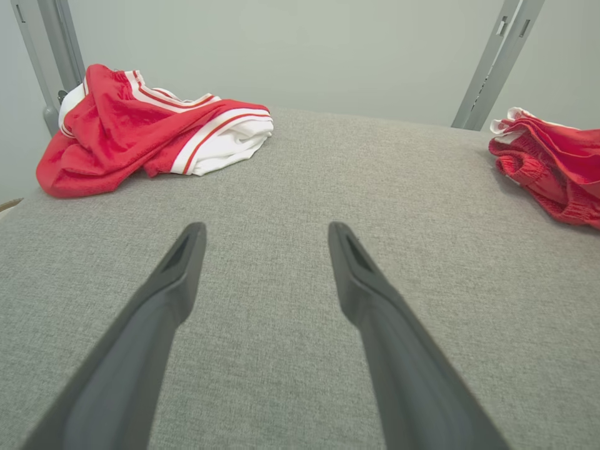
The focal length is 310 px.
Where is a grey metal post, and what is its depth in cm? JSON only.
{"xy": [57, 50], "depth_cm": 74.6}
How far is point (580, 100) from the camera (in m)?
0.669
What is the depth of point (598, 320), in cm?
19.9
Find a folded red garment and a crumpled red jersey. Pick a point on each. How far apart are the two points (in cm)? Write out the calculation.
Folded red garment: at (583, 174), depth ≈ 25.8 cm
Crumpled red jersey: at (132, 140), depth ≈ 30.2 cm
Gap in the image plane ≈ 41.4 cm
Depth gap = 30.2 − 25.8 = 4.4 cm
Total distance = √(gap in the image plane² + depth gap²) = √(41.4² + 4.4²) = 41.6 cm
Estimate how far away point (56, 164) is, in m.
0.299
